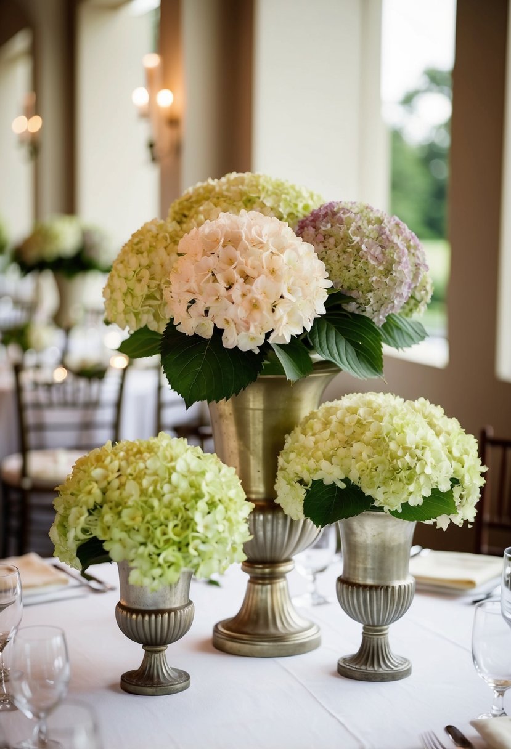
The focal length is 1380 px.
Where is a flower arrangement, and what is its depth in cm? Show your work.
Pixel: (256, 289)
Endpoints: (105, 289), (427, 289)
Size in pixels = 427 − 105 = 322 px
Physical size ≈ 33.7 cm
Depth = focal length × physical size ÷ size in pixels = 1380 × 33.7 ÷ 322 = 144.4 cm
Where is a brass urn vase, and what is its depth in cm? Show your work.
Pixel: (267, 520)
Endpoints: (265, 655), (267, 374)
Size in pixels = √((267 − 265)² + (655 − 374)²) = 281 px
Physical size ≈ 31.7 cm
Depth = focal length × physical size ÷ size in pixels = 1380 × 31.7 ÷ 281 = 155.7 cm
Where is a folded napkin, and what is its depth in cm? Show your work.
Pixel: (455, 569)
Endpoints: (410, 568), (501, 570)
Size in pixels = √((501 − 410)² + (570 − 568)²) = 91 px
Physical size ≈ 11.9 cm
Depth = focal length × physical size ÷ size in pixels = 1380 × 11.9 ÷ 91 = 180.5 cm
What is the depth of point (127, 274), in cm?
152.5
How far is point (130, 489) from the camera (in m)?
1.35
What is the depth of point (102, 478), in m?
1.38
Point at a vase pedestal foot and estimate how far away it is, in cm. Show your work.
Pixel: (267, 618)
Endpoints: (260, 657), (275, 562)
Size in pixels = √((275 − 260)² + (657 − 562)²) = 96 px
Physical size ≈ 11.0 cm
Depth = focal length × physical size ÷ size in pixels = 1380 × 11.0 ÷ 96 = 158.1 cm
